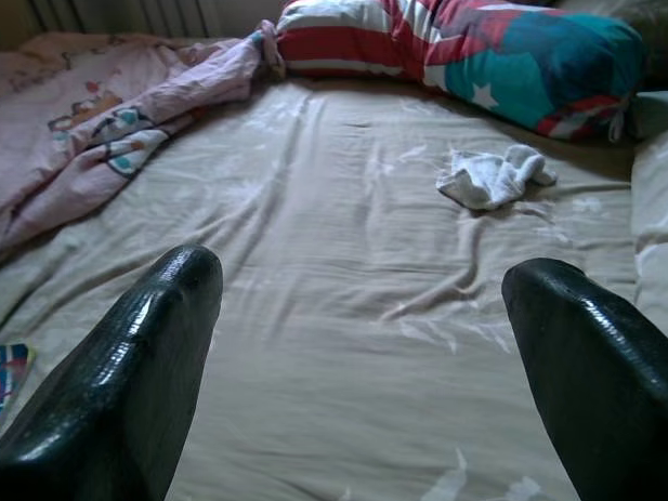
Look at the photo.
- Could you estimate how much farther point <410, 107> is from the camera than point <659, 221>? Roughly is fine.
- ~41 centimetres.
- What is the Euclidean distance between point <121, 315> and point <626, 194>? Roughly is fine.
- ~77 centimetres.
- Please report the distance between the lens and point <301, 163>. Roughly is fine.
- ~80 centimetres.
